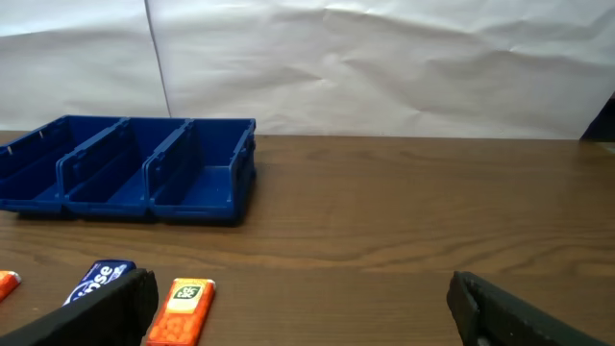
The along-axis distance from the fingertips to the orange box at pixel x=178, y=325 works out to 3.5 in.
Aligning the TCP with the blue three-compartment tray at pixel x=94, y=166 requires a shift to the left.
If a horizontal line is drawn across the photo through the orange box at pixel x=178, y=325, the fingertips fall above it.
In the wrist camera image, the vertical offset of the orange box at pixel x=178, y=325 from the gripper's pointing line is 5.9 in down.
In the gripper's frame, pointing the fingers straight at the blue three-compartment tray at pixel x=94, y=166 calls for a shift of 10.8 in left and 4.1 in down.
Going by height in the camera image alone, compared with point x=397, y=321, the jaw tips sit higher.
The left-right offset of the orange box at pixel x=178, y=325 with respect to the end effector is 4.1 in left.
